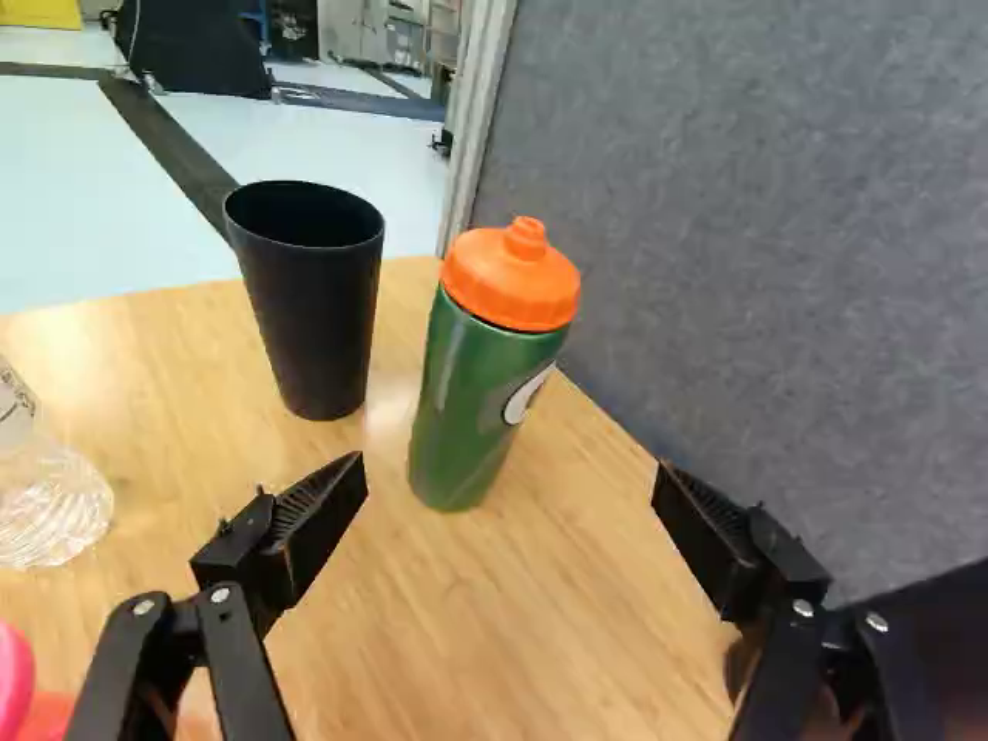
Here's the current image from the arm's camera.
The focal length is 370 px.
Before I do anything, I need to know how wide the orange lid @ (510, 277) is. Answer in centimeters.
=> It's about 5.0 centimeters across.
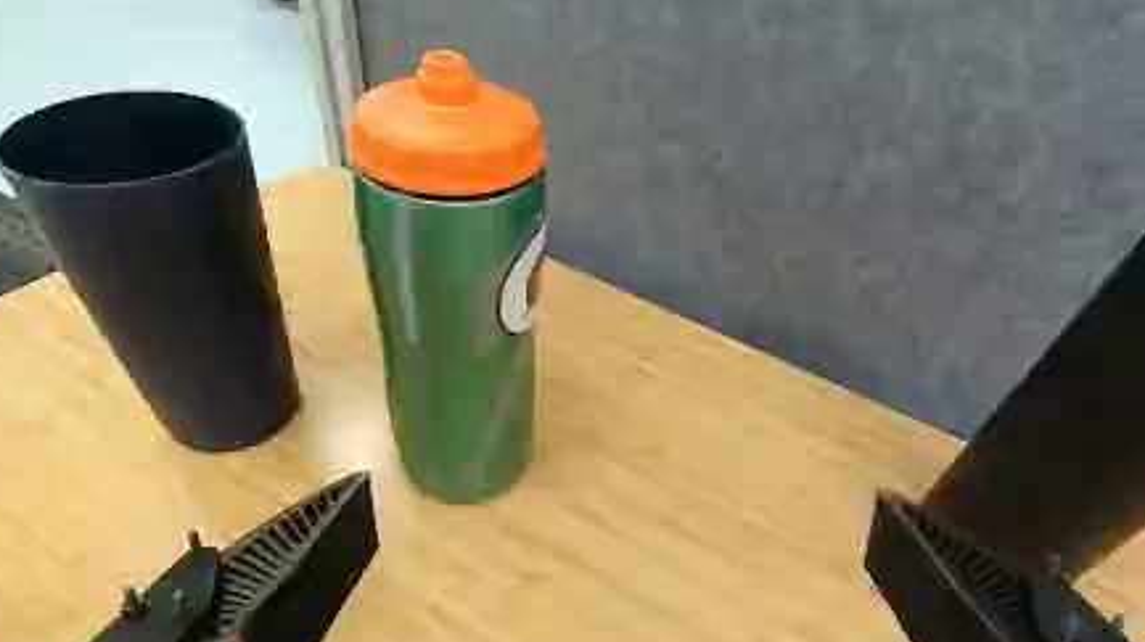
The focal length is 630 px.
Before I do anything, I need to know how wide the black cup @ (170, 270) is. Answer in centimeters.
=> It's about 8.7 centimeters across.
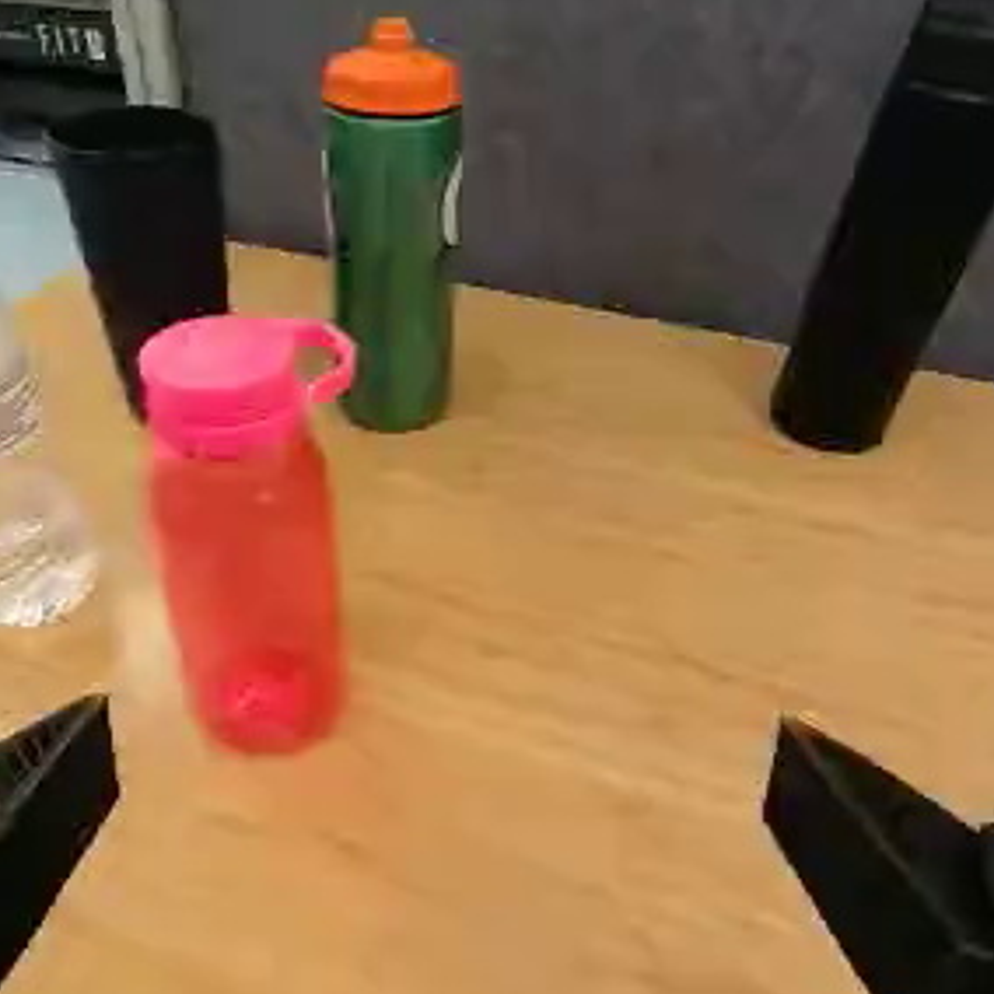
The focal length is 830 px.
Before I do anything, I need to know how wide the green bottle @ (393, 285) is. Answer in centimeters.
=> It's about 7.2 centimeters across.
